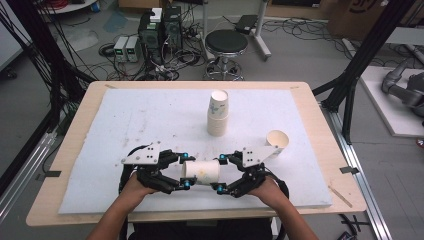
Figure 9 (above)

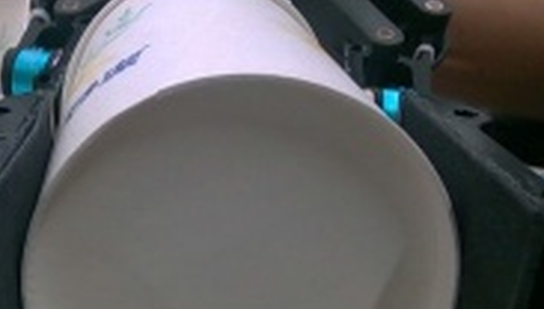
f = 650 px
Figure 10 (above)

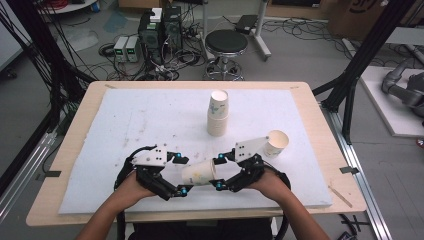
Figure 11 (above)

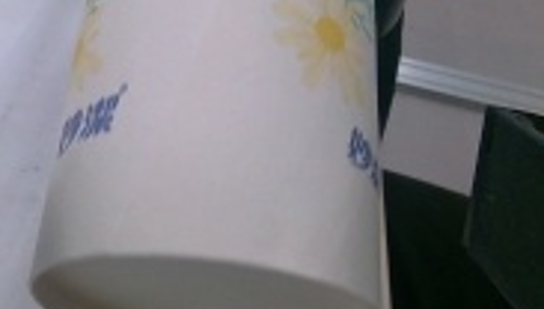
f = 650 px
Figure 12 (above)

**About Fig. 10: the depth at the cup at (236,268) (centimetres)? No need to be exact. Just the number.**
8

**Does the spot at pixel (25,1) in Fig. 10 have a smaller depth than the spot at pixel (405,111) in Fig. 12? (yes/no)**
yes

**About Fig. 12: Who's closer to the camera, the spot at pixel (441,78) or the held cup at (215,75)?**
held cup at (215,75)

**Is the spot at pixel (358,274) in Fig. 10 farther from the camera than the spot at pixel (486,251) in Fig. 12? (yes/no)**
no

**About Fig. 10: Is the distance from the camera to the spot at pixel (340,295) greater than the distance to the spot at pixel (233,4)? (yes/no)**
no

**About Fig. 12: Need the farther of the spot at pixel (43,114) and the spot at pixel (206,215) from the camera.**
spot at pixel (43,114)

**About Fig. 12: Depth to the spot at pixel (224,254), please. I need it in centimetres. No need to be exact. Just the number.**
9

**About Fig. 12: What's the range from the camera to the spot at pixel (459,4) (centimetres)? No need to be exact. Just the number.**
142

